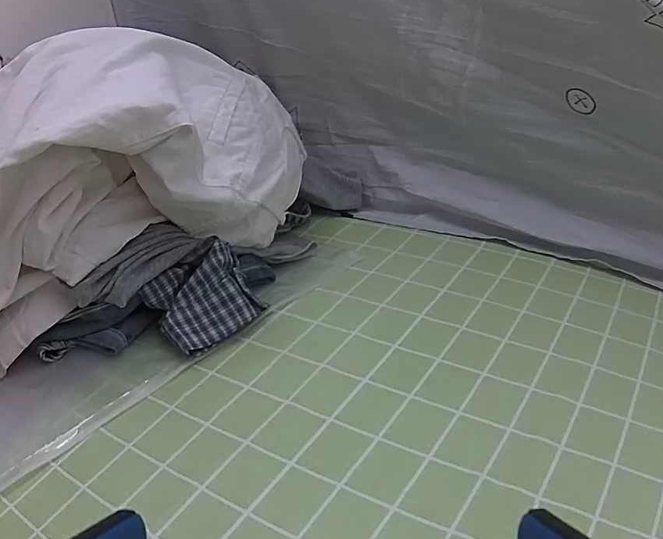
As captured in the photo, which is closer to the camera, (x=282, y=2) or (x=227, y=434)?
(x=227, y=434)

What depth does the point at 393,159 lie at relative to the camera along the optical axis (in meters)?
0.661

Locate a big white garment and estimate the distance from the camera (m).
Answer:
[74, 194], 0.466 m

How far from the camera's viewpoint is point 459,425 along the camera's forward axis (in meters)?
0.380

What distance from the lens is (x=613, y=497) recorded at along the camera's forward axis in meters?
0.311

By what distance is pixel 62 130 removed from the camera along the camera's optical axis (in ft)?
1.323

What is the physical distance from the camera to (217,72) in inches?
22.23

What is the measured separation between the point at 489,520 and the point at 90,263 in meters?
0.368

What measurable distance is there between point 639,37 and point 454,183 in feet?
0.858

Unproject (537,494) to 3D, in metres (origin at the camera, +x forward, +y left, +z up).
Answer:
(0.322, -0.127, -0.133)

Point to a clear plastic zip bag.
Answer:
[26, 422]

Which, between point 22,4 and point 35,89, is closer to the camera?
point 35,89

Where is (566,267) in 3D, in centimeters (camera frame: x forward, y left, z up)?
(54.4, -23.0, 0.8)

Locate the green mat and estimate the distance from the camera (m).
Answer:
(479,415), 0.386 m

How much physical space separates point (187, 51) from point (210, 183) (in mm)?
158

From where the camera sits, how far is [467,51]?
21.04 inches

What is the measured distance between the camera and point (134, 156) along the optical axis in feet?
1.554

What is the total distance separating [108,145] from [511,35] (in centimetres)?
36.2

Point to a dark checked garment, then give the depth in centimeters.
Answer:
(207, 297), 49.1 centimeters

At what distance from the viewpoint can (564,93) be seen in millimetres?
493

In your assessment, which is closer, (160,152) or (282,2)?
(160,152)
